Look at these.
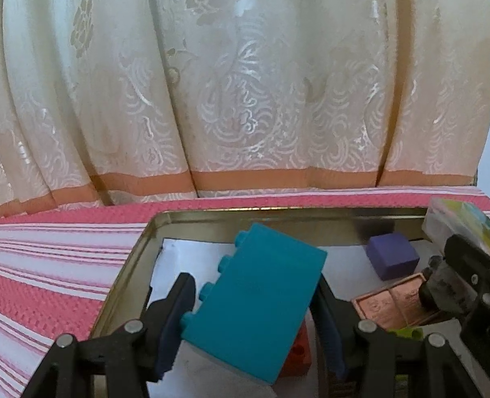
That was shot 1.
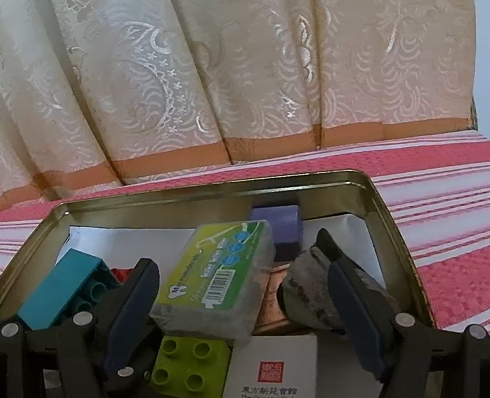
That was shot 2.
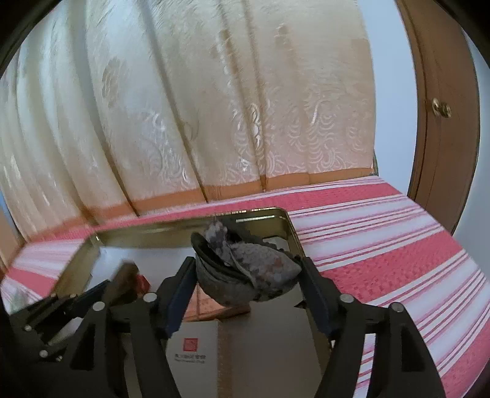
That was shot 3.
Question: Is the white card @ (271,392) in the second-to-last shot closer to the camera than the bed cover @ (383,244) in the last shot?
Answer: yes

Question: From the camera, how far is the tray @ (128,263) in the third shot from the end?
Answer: 6.2 inches

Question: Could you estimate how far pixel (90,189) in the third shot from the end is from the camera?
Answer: 12.7 inches

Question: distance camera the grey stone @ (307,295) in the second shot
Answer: 5.0 inches

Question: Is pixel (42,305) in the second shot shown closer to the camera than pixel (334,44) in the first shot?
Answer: yes

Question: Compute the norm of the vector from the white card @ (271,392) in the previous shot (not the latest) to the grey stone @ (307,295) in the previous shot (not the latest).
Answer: 2.0 inches

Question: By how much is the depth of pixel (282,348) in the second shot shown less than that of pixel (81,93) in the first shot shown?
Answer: 6.1 inches

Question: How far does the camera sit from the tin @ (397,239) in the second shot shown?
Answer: 5.3 inches

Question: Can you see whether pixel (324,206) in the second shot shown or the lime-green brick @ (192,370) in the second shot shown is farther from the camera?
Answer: pixel (324,206) in the second shot shown

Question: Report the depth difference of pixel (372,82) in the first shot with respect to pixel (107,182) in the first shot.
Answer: -3.4 inches

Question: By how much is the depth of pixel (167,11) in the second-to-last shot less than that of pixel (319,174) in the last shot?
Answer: 4.8 inches

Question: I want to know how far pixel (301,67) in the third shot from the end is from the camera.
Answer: 9.9 inches

